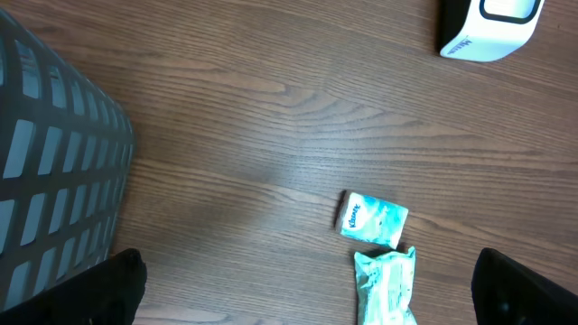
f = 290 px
1. Taking 170 millimetres as the threshold, is the spot at (327, 18) beyond it from the camera?
Yep.
2. What's the distance to the spot at (425, 309) from the camera position? (Unit: millimetres)
386 millimetres.
3. The spot at (301, 65) — depth? (Unit: millimetres)
361 millimetres.
4. What's the distance between the spot at (425, 309) and the spot at (288, 22)? (Unit: millimetres)
410 millimetres.
5. Depth to the spot at (288, 22), please. (Unit: millimetres)
359 millimetres.
6. How far is the spot at (301, 65) away from the spot at (327, 18)? (Unit: millimetres)
69 millimetres.
7. I want to know how far the spot at (274, 171) is from the spot at (209, 69). (Unit: millimetres)
144 millimetres.
